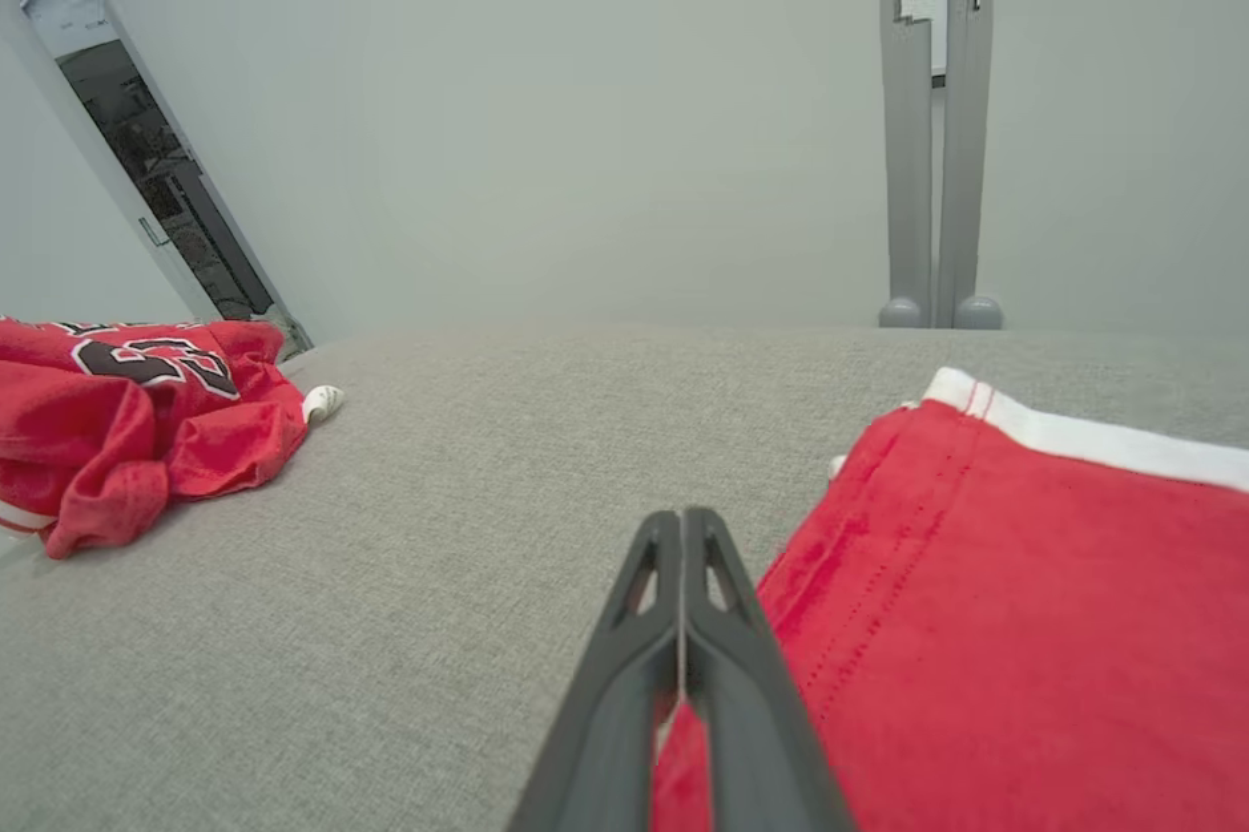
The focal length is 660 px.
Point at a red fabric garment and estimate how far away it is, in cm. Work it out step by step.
Pixel: (93, 420)
Endpoints: (66, 555), (85, 325)
Apparent size = √((85 - 66)² + (555 - 325)²) = 231 px
Actual size ≈ 12.6 cm
Depth = focal length × actual size / apparent size = 660 × 12.6 / 231 = 36.0 cm
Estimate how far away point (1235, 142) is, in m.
0.448
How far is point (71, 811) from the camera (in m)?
0.213
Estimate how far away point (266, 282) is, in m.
1.050
